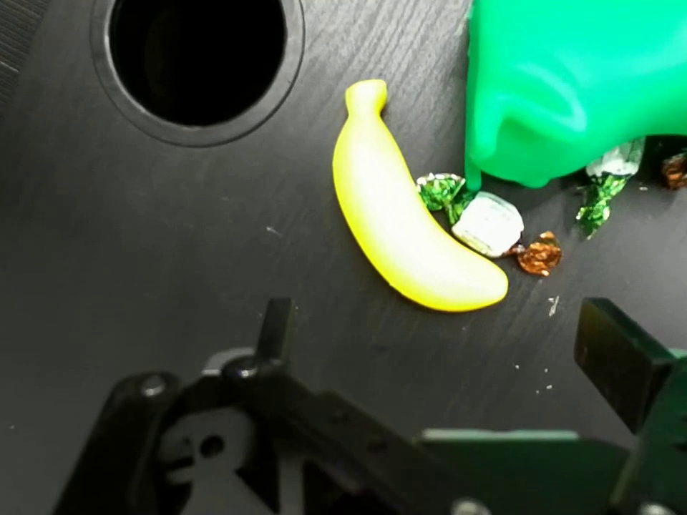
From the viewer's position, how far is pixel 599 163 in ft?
0.634

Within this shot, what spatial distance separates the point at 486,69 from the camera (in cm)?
15.9

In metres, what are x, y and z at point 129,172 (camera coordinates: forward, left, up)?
(0.220, 0.090, 0.036)

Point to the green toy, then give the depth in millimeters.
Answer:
[610,65], 150 millimeters

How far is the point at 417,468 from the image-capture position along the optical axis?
0.254 ft

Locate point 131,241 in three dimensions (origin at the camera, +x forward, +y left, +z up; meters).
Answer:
(0.223, 0.091, 0.007)

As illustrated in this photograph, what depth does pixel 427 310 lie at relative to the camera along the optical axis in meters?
0.217

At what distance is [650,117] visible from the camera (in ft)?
0.522

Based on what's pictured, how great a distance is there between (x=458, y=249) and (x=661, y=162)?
87mm

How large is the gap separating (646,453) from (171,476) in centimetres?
8.3

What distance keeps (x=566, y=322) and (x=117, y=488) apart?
18.3 centimetres

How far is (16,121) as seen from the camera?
0.221m

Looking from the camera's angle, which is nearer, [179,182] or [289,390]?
[289,390]

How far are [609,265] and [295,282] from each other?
4.98 inches

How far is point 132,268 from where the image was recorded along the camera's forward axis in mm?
224

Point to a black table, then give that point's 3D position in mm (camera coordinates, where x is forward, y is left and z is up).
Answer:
[124, 307], at (225, 95, -22)

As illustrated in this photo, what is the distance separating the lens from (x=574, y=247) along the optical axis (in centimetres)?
21.1

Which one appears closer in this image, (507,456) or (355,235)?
(507,456)
